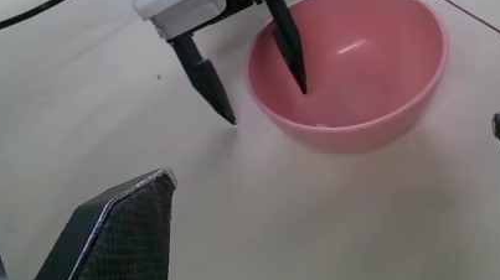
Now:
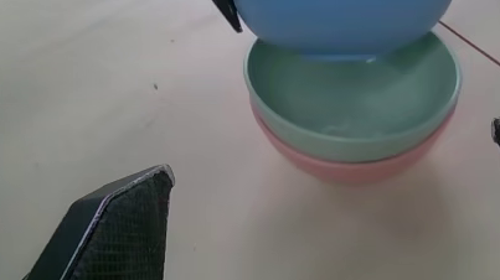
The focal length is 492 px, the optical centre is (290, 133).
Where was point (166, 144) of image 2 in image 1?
[174, 134]
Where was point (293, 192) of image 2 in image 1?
[299, 171]
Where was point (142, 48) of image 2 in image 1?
[144, 45]
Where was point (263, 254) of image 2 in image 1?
[274, 232]
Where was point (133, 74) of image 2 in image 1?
[137, 70]
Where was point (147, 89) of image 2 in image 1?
[151, 84]
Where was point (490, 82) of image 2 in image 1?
[488, 50]
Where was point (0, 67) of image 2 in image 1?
[10, 73]
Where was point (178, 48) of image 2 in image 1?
hidden
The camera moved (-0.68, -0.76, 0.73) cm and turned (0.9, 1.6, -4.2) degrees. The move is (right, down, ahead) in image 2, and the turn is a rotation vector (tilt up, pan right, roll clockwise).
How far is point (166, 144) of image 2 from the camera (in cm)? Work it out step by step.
In image 1: (174, 134)
Lens distortion: small
With the camera's turn undone = (174, 134) rotated by (-0.9, -1.6, 4.2) degrees = (159, 133)
Shift in y = 133 - 144 = -11 px
Pixels from centre = 133 - 133 = 0 px
Depth = (focal length * move down - pixels from centre * move ahead) / shift = (492 * (-0.76) - 0 * 0.73) / (-11) = (-373.92 - 0) / (-11) = -373.92 / (-11) = 34.0 cm
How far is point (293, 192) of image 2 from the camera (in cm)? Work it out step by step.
In image 1: (299, 171)
Lens distortion: small
With the camera's turn undone = (299, 171) rotated by (-0.9, -1.6, 4.2) degrees = (282, 179)
Shift in y = 179 - 192 = -13 px
Pixels from centre = 179 - 133 = 46 px
Depth = (focal length * move down - pixels from centre * move ahead) / shift = (492 * (-0.76) - 46 * 0.73) / (-13) = (-373.92 - 33.58) / (-13) = -407.5 / (-13) = 31.3 cm
